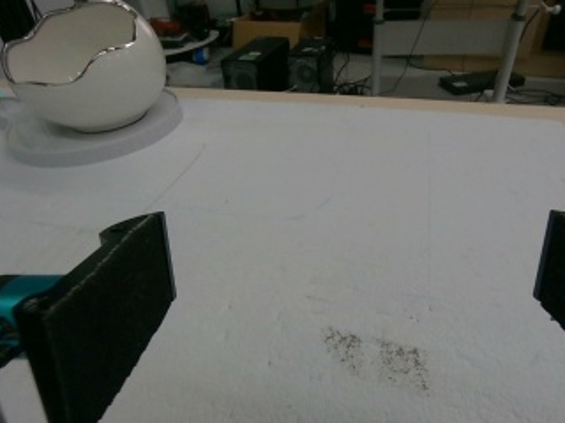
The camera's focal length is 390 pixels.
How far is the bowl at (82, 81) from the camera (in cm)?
33.1
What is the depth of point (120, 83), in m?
0.33
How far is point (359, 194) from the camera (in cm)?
28.7
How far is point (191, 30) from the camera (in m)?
2.85
